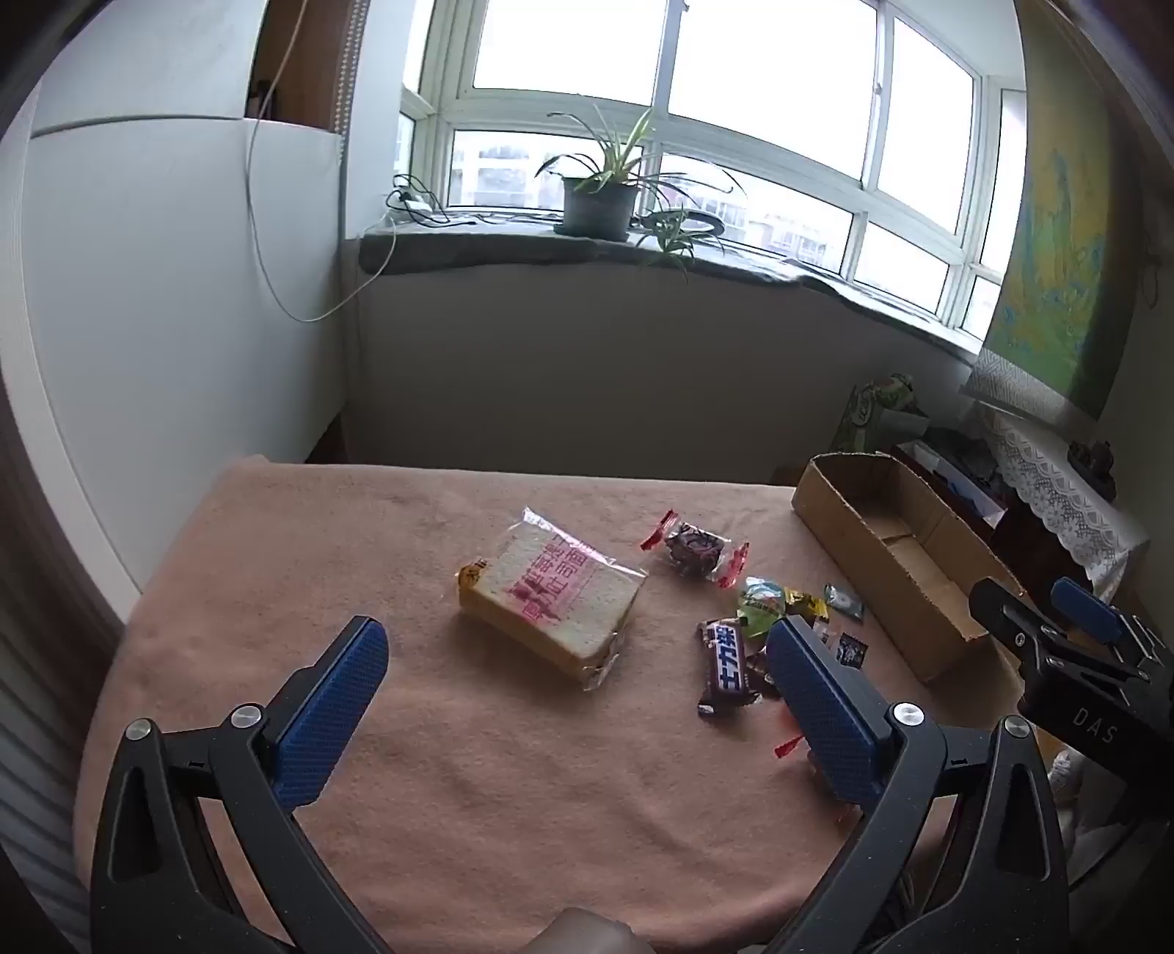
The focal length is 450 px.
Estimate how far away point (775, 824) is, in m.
0.195
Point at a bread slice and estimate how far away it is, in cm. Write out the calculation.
Pixel: (548, 591)
Opposite edges: (478, 561), (618, 631)
Apparent size = sqrt((618 - 478)**2 + (631 - 561)**2) = 157 px
Physical size ~ 10.4 cm
Distance from the camera = focal length * physical size / apparent size = 450 * 10.4 / 157 = 29.8 cm
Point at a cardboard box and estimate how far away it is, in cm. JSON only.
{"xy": [910, 558], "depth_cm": 40.5}
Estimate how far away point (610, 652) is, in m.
0.277
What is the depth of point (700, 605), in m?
0.340
